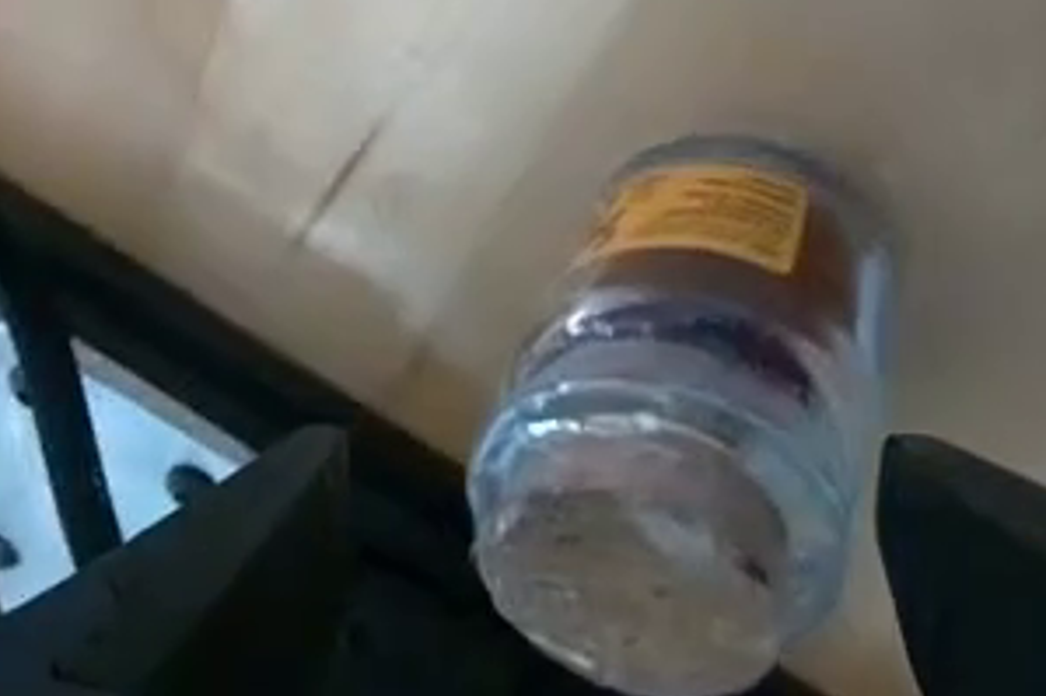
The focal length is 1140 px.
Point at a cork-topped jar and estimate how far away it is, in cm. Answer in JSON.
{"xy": [676, 445], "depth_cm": 10.4}
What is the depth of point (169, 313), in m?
0.19
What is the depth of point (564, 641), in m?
0.12
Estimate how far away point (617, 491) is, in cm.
10.5
